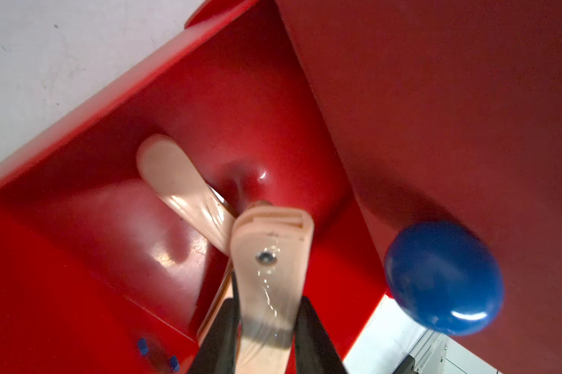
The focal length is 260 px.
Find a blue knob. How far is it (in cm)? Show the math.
Location: (443, 276)
Edge pixels: (408, 314), (481, 241)
Span in the image = √((481 - 408)² + (314 - 241)²) = 103 px
Actual span ≈ 3.1 cm
Distance from the camera = focal length · actual span / span in the image = 260 · 3.1 / 103 = 7.8 cm
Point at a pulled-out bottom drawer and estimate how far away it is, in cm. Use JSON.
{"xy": [76, 269], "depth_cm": 11.9}
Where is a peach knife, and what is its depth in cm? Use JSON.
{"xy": [270, 269], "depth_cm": 7.2}
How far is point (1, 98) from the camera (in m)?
0.094
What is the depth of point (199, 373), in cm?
6.2
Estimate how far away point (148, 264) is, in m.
0.141
